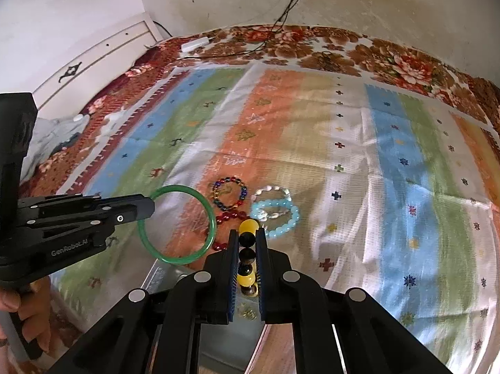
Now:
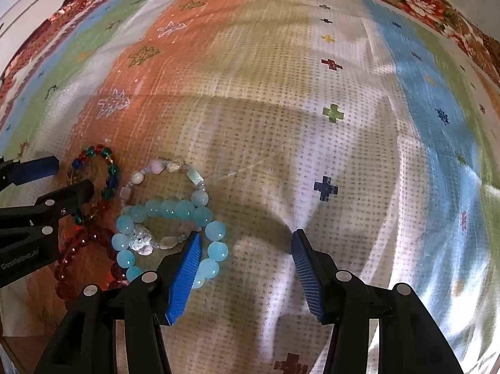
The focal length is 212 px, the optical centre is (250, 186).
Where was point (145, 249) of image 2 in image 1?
[264, 218]
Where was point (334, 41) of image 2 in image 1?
[342, 130]
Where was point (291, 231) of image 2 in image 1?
[323, 211]
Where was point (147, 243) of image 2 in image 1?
[264, 216]
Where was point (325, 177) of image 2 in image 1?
[336, 191]
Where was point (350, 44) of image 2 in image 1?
[351, 130]
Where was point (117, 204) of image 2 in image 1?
[248, 201]
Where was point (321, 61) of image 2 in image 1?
[334, 144]
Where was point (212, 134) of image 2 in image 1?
[290, 177]
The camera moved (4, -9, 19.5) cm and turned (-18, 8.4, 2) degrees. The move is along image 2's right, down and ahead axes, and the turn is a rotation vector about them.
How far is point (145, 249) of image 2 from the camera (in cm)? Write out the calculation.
In image 1: (264, 218)
Lens distortion: too large to triangulate
Depth ≈ 11.5 cm
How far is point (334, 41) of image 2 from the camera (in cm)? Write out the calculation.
In image 1: (342, 130)
Lens distortion: too large to triangulate
Depth ≈ 17.7 cm
